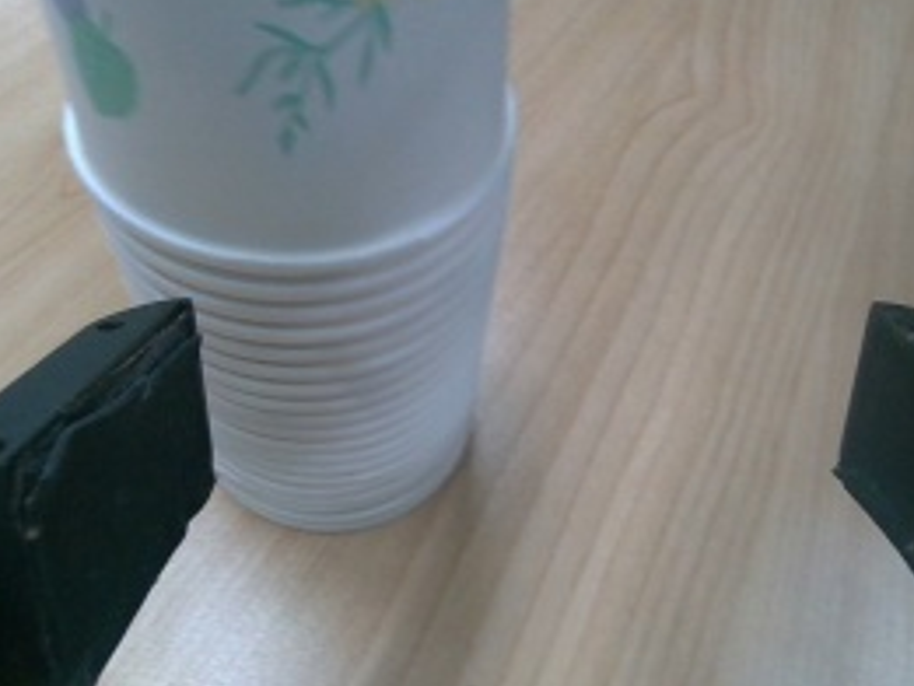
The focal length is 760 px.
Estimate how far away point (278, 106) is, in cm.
9.0
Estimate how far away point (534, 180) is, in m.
0.261
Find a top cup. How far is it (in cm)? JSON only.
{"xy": [281, 57], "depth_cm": 8.6}
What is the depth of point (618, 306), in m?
0.233
